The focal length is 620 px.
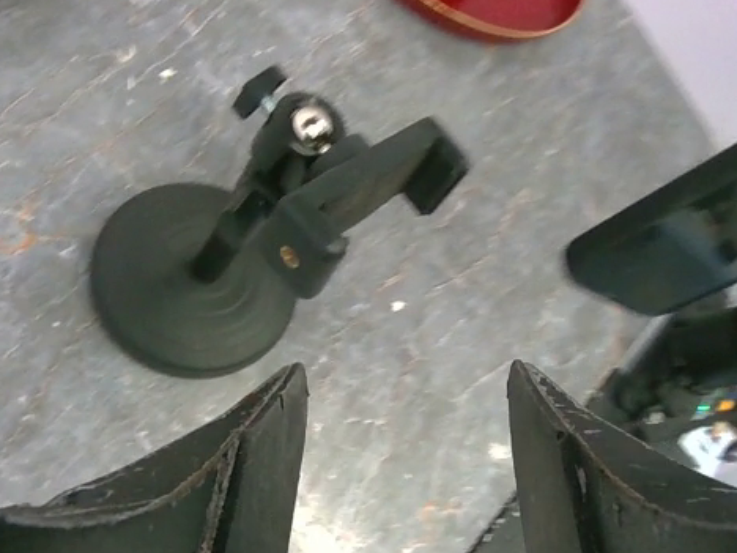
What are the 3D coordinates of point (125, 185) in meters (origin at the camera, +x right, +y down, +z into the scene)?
(-0.136, -0.051, 0.359)

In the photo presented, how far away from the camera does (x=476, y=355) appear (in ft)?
1.403

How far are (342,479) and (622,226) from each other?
8.82 inches

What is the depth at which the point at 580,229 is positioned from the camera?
515 mm

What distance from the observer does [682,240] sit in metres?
0.215

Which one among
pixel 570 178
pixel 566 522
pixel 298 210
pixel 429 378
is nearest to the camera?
pixel 566 522

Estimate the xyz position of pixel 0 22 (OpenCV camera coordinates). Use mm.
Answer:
(-201, -139, 357)

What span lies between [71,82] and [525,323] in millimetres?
333

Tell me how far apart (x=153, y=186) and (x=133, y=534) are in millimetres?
331

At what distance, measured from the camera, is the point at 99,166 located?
35.6 cm

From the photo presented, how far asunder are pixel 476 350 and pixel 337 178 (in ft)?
0.871

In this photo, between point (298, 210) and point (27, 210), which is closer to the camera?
point (298, 210)

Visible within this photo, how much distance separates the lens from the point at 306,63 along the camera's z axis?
44.0 cm

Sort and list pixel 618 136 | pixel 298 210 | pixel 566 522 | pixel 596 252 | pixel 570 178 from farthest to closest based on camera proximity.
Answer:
pixel 618 136, pixel 570 178, pixel 596 252, pixel 298 210, pixel 566 522

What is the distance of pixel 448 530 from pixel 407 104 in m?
0.304

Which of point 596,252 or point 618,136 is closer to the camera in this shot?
point 596,252

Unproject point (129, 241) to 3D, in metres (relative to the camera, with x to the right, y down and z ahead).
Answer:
(-0.125, -0.018, 0.334)

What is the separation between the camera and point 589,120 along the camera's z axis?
56.5 centimetres

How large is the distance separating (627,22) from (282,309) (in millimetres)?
521

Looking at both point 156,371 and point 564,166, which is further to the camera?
point 564,166

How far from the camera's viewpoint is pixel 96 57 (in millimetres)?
375

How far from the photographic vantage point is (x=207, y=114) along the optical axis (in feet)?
1.295

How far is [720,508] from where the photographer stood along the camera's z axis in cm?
6.3
